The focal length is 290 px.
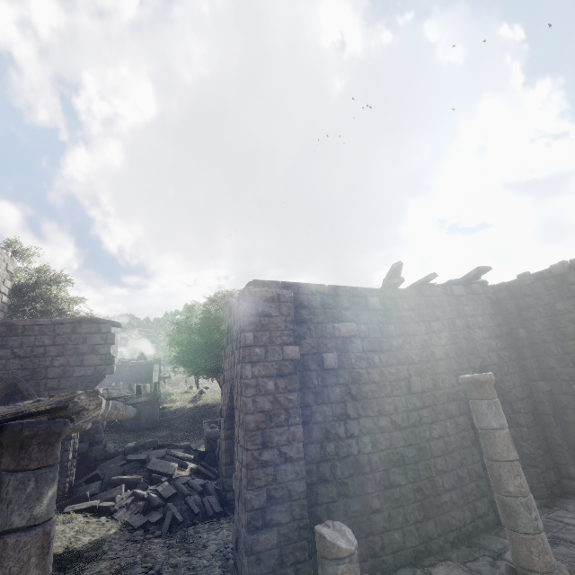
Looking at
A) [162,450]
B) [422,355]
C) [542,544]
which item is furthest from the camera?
[162,450]

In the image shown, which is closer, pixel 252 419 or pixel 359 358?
pixel 252 419

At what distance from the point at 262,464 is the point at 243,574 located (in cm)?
205

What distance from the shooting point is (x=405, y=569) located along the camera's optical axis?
6531 millimetres

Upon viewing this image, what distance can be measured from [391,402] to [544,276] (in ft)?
23.8

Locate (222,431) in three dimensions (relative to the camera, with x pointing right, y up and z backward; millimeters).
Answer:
(-2570, -5690, -11344)

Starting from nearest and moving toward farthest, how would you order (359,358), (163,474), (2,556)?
(2,556) < (359,358) < (163,474)

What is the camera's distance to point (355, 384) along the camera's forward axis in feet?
25.4

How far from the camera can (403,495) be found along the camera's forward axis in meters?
7.19

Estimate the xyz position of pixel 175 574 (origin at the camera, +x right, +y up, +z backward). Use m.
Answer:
(-2.40, -6.15, -6.16)

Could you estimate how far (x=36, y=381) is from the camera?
10742mm

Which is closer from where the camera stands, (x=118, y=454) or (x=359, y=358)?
(x=359, y=358)

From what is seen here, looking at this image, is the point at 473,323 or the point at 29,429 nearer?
the point at 29,429

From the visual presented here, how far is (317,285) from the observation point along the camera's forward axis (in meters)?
8.37

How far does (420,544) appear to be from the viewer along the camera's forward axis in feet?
22.7

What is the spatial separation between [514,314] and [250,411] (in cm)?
1020

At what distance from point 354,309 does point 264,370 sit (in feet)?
11.3

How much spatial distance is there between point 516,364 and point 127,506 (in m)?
13.8

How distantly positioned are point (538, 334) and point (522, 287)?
69.0 inches

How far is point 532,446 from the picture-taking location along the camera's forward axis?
895 cm

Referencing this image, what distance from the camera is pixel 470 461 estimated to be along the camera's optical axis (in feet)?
26.9

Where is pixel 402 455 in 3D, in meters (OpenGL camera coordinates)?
(3.03, -4.42, -7.54)

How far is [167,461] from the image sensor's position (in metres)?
11.9
